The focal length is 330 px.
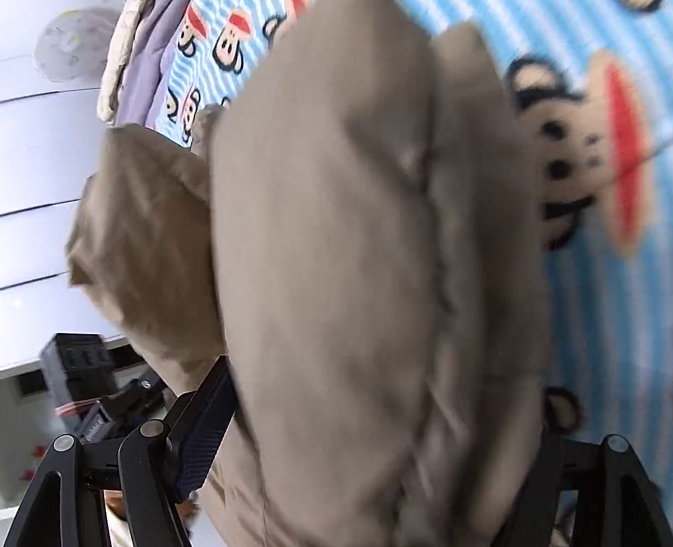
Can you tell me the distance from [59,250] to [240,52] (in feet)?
5.428

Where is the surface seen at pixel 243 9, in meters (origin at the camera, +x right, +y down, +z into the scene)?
(-0.094, -0.266, 0.248)

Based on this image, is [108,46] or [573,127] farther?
[108,46]

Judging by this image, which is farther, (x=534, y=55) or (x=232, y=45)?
(x=232, y=45)

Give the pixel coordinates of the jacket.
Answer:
(348, 258)

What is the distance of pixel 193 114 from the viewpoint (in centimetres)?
35.6

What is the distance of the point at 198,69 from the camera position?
13.05 inches

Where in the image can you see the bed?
[644, 176]

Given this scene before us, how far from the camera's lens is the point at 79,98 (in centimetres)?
134.3

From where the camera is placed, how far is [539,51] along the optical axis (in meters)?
0.090

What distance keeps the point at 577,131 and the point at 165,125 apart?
0.568m

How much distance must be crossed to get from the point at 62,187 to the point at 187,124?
158.8 centimetres

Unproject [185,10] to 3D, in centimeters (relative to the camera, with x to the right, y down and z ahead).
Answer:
(-25.7, -44.6, 38.9)

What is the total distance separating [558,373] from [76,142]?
2.131 meters

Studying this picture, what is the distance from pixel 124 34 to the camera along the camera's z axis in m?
0.503

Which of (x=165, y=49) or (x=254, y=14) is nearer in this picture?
(x=254, y=14)

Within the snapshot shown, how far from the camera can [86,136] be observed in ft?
4.550

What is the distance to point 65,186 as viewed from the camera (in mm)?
1297

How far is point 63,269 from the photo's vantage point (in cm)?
127.0
